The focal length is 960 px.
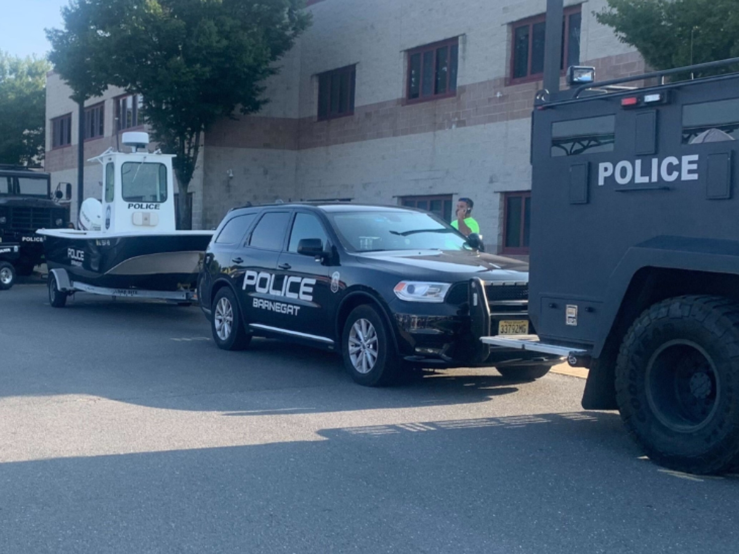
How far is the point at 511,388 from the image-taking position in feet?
30.5

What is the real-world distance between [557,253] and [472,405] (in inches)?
73.7

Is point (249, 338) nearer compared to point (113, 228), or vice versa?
point (249, 338)

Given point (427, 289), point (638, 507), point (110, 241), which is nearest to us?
point (638, 507)

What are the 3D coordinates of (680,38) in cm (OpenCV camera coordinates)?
(355, -273, 1100)

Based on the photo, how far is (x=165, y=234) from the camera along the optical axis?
1480cm

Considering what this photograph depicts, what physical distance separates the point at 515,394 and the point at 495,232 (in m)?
11.1

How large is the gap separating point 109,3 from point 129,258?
10.4m

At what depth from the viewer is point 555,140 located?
700cm

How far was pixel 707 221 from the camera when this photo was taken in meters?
5.94

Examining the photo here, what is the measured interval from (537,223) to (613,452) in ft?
5.75

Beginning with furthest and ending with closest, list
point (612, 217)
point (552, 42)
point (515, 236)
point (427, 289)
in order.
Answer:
point (515, 236)
point (552, 42)
point (427, 289)
point (612, 217)

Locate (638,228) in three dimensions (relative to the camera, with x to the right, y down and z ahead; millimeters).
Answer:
(1781, -320, 6383)

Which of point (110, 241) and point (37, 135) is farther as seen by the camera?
point (37, 135)

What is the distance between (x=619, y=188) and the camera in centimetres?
652

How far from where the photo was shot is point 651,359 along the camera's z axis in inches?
243

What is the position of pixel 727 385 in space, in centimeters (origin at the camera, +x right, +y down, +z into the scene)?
(210, 63, 564)

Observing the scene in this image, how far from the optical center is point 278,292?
10406mm

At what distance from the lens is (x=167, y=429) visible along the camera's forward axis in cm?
717

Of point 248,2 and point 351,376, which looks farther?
point 248,2

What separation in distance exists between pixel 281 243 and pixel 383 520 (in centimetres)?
600

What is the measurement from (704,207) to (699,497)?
1766 mm

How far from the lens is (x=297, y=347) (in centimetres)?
1213
